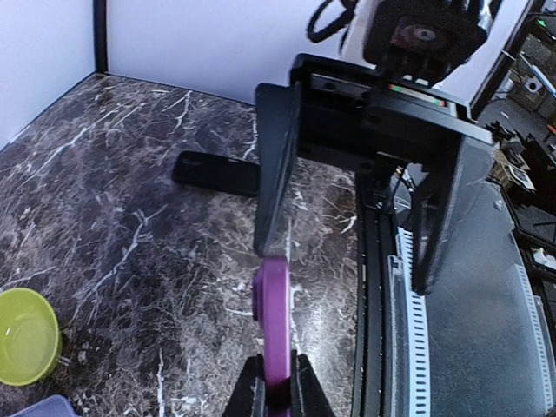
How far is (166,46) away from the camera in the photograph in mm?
662

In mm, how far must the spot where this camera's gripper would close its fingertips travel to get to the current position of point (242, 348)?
266

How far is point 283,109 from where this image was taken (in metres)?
0.13

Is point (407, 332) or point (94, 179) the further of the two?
point (94, 179)

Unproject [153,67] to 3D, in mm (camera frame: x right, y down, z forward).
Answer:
(-322, -390, 711)

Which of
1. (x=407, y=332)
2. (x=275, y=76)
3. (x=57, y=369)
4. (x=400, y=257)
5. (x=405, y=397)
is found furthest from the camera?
(x=275, y=76)

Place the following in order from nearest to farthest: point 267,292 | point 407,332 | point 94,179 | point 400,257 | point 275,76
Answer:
1. point 267,292
2. point 407,332
3. point 94,179
4. point 400,257
5. point 275,76

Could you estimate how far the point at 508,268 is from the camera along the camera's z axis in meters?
0.53

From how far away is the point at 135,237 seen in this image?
1.284 feet

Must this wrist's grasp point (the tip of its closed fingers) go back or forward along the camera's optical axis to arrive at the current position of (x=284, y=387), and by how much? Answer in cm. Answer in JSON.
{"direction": "back", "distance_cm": 1.9}

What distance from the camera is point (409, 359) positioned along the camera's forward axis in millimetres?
358

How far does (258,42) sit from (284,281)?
26.89 inches

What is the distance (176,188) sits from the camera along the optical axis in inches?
18.38

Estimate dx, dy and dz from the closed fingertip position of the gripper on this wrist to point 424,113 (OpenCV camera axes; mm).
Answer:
(71, -100, 33)

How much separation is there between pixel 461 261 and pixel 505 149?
330.3cm

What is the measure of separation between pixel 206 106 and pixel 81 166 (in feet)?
1.02

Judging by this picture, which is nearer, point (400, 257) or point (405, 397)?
point (405, 397)

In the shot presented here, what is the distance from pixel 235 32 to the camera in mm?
614

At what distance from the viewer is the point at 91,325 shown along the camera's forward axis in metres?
0.30

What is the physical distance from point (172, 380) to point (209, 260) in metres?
0.17

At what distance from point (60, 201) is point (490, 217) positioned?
37.15 inches

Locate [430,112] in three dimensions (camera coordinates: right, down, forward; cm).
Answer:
(7.8, -4.7, 12.6)

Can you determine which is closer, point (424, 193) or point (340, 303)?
point (424, 193)

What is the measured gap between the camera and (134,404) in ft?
0.84

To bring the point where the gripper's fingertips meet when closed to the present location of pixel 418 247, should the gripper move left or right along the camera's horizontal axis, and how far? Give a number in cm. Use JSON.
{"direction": "right", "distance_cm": 7.5}

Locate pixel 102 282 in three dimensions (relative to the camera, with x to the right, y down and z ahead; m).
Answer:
(-0.219, 0.094, 0.337)

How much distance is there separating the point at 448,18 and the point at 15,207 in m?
0.56
